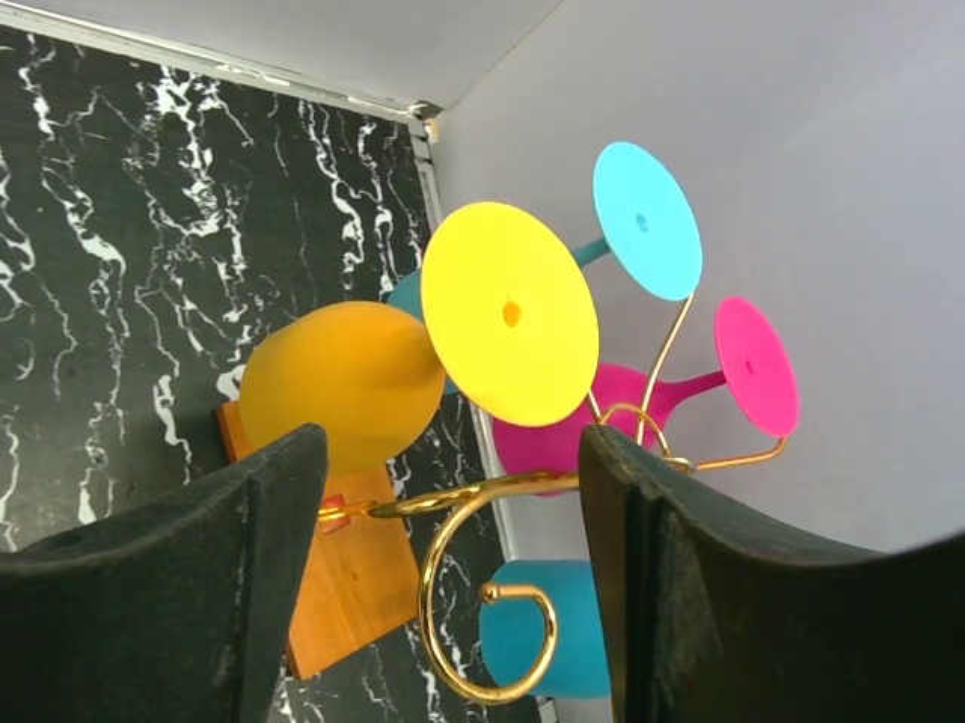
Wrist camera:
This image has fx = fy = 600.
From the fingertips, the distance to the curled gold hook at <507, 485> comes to 6.8 in.
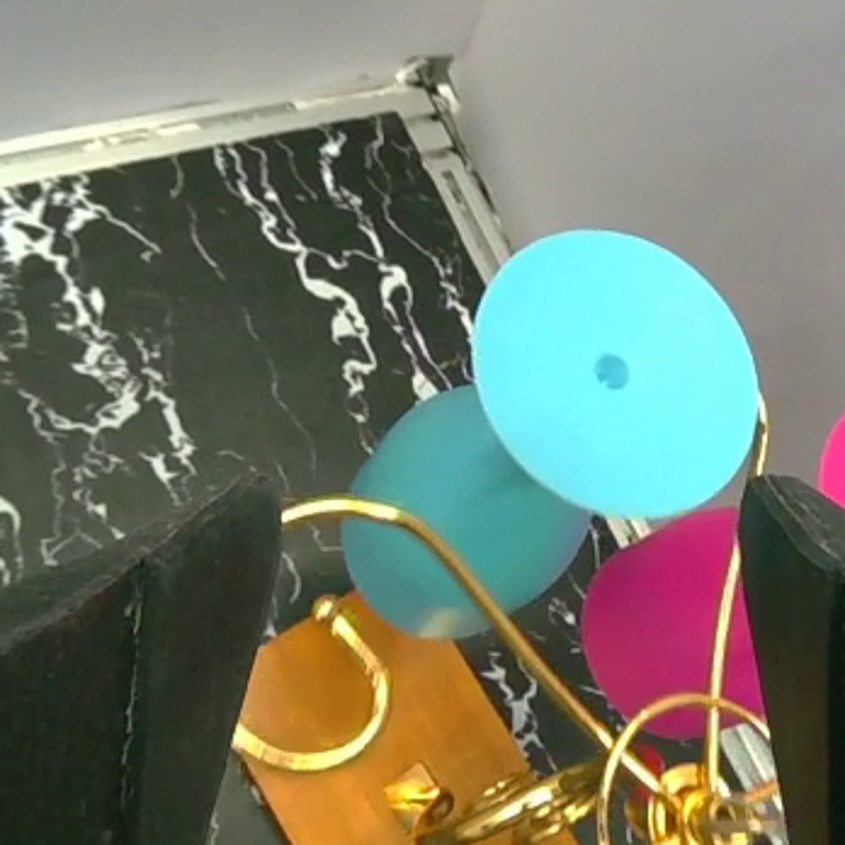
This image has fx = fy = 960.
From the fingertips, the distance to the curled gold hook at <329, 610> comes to 14.9 in.
